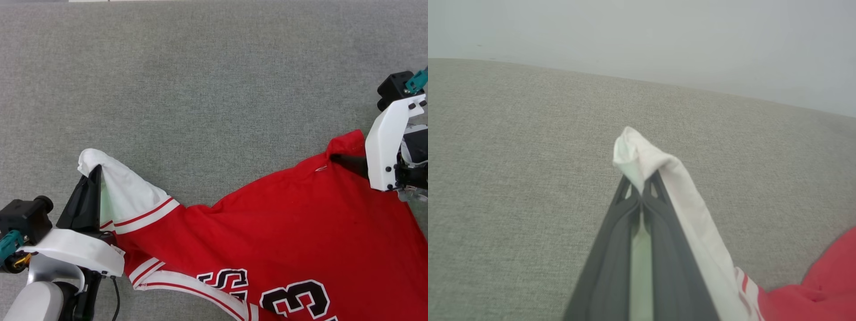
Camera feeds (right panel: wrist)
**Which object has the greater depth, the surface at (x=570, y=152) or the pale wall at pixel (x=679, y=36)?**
the pale wall at pixel (x=679, y=36)

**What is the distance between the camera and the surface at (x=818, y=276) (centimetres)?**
16.2 centimetres

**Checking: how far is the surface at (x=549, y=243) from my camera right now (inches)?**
6.2 inches

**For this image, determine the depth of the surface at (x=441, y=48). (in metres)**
0.523 metres

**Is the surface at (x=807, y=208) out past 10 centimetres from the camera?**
yes

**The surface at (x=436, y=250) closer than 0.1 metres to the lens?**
no

